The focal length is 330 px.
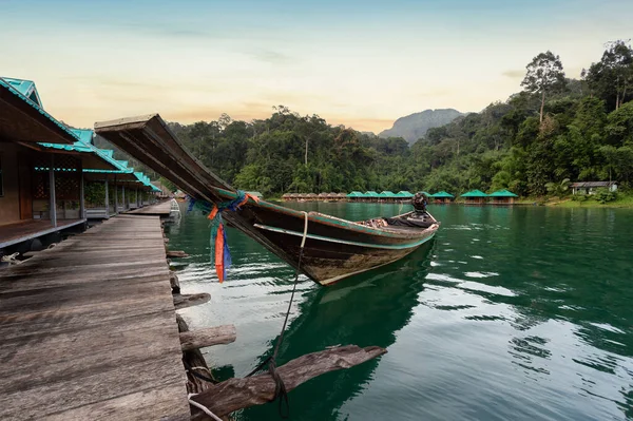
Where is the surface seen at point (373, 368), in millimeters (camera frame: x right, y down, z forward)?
(714, 1964, 4090)

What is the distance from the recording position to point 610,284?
25.0ft

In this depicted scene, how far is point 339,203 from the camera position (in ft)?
196

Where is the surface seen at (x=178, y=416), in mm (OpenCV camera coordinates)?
(-699, 1045, 1673)

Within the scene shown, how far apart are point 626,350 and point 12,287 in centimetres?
767

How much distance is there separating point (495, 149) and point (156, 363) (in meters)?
72.8

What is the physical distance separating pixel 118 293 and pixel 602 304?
26.7 ft

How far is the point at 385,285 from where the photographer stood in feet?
24.9

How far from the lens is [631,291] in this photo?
7047 millimetres

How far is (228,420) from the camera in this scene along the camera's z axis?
2.45 metres

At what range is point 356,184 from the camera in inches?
2758

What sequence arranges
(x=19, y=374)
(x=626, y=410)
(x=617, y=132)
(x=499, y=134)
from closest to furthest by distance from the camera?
(x=19, y=374)
(x=626, y=410)
(x=617, y=132)
(x=499, y=134)

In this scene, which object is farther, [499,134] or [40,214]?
[499,134]

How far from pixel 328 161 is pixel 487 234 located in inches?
2208

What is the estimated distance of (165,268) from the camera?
4832 millimetres

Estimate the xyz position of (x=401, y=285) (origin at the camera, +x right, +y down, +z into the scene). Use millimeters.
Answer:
(1973, 1740, 7652)

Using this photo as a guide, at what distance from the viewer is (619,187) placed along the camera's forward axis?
35938mm

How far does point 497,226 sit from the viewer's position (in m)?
20.1

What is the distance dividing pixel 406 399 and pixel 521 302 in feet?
14.1

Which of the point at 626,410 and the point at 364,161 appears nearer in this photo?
the point at 626,410

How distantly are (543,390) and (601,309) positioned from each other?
3.67m

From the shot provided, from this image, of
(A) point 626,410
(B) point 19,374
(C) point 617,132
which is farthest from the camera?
(C) point 617,132

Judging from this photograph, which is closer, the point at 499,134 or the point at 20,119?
the point at 20,119
